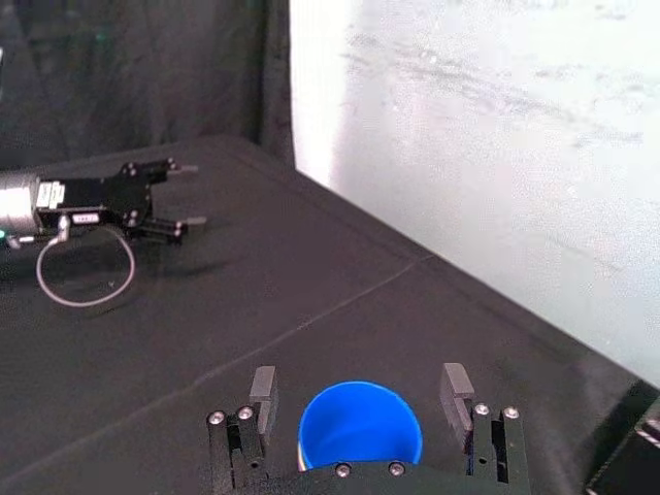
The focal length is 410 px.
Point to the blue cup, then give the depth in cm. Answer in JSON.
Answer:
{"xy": [360, 427], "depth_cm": 28.0}

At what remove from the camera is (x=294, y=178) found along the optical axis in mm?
714

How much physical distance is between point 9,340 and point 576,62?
2.513ft

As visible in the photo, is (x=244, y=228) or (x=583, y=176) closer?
(x=244, y=228)

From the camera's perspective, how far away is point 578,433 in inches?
12.97

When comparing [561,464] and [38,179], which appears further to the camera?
[38,179]

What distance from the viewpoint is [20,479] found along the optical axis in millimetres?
282

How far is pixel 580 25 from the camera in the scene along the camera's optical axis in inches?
21.83

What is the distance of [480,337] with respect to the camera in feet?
1.365

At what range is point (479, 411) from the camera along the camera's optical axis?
151mm

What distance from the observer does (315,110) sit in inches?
42.68

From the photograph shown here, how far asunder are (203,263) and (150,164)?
0.131 metres

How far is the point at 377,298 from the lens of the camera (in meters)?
0.460

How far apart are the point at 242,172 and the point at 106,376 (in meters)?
0.449

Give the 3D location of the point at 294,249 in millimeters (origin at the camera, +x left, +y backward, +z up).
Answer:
(52, -535, 7)

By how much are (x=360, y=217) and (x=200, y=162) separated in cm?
34.0

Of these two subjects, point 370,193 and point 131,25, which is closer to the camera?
point 131,25

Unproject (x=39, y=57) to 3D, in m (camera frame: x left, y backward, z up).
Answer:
(0.475, -0.651, 0.318)
